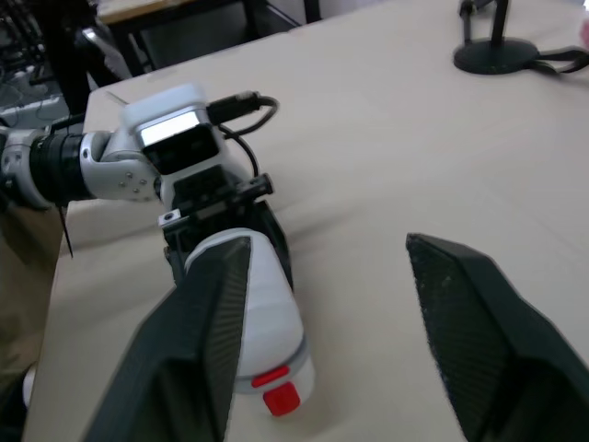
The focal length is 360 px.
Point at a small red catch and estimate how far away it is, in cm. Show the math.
Location: (275, 391)
Edge pixels: (268, 407), (297, 393)
Apparent size = sqrt((297 - 268)**2 + (407 - 393)**2) = 32 px
True size ~ 1.6 cm
Distance = focal length * true size / apparent size = 360 * 1.6 / 32 = 18.0 cm
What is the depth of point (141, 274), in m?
0.312
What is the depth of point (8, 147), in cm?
29.2
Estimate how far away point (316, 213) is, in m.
0.316
